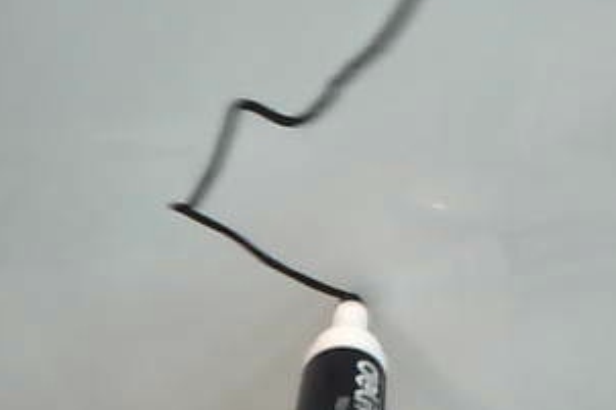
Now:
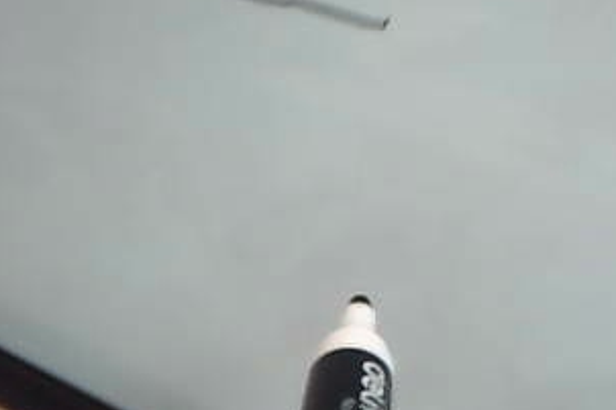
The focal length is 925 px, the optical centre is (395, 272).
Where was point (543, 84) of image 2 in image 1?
out of view
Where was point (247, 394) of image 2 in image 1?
out of view
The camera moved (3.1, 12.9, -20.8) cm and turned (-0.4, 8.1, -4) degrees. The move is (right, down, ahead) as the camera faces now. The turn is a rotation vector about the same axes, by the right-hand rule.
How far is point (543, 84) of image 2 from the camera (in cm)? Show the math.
In image 1: out of view, so can't triangulate
Estimated depth ≈ 34.3 cm
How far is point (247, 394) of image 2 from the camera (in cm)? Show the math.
In image 1: out of view, so can't triangulate
Estimated depth ≈ 48.3 cm
